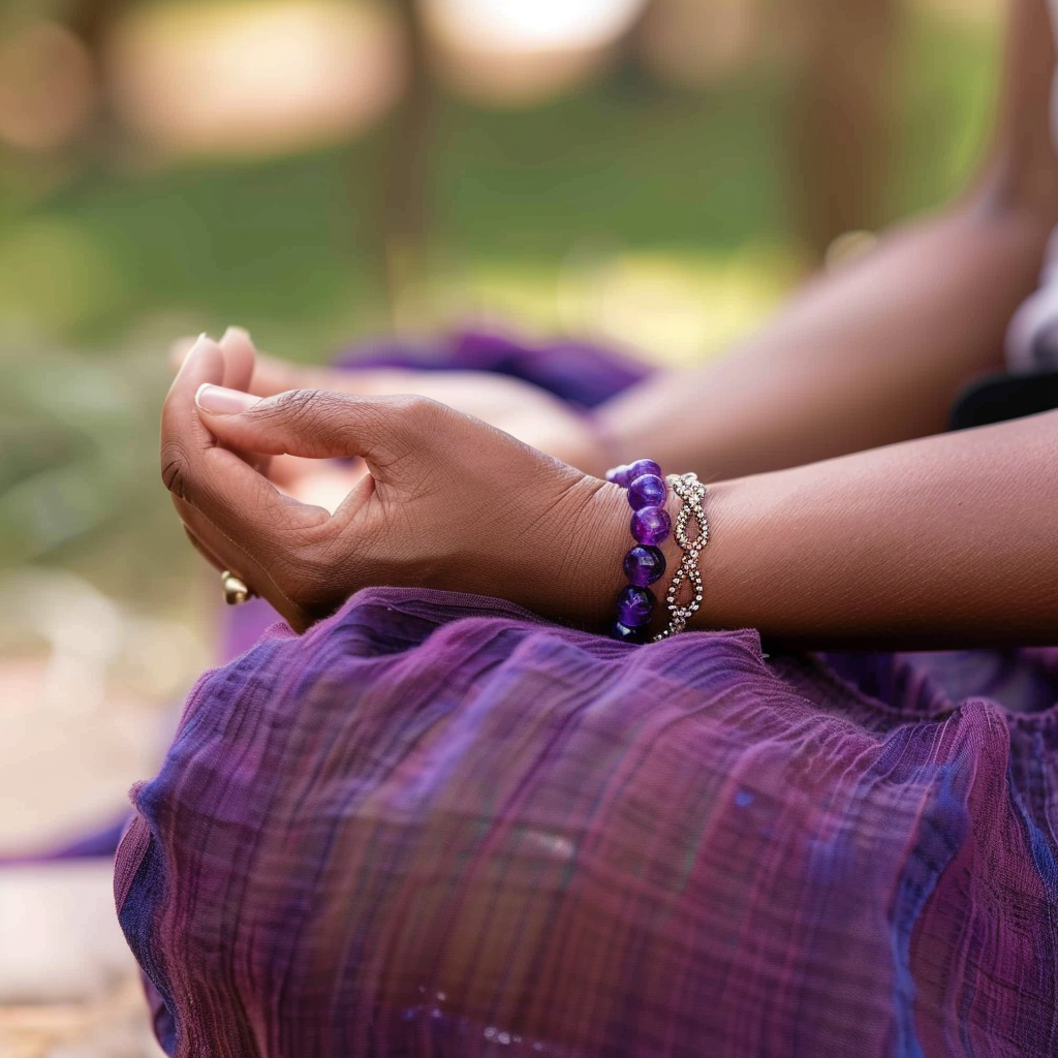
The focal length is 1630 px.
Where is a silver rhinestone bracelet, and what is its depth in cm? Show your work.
Location: (690, 553)
Opposite edges: (679, 630), (692, 474)
Apparent span = √((692 - 679)² + (630 - 474)²) = 157 px
Actual span ≈ 4.8 cm
Depth = focal length · actual span / apparent span = 1630 · 4.8 / 157 = 49.8 cm
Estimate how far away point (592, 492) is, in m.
0.497
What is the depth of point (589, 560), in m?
0.489
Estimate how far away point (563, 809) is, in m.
0.402
